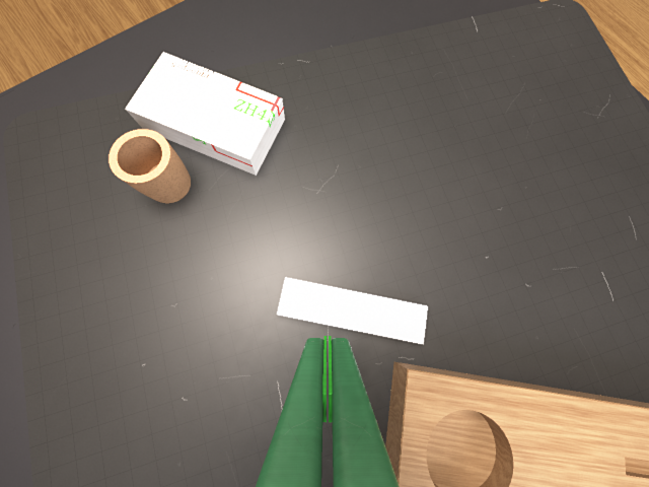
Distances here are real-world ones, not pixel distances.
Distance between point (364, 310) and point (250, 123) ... 13 cm
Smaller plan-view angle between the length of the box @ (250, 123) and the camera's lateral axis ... 23°
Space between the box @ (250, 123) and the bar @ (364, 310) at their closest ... 7 cm
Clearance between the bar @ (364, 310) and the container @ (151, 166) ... 8 cm
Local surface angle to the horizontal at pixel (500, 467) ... 90°
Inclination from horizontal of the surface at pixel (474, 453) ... 0°
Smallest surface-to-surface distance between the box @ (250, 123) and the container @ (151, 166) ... 1 cm
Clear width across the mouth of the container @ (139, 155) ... 2 cm
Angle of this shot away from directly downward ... 14°
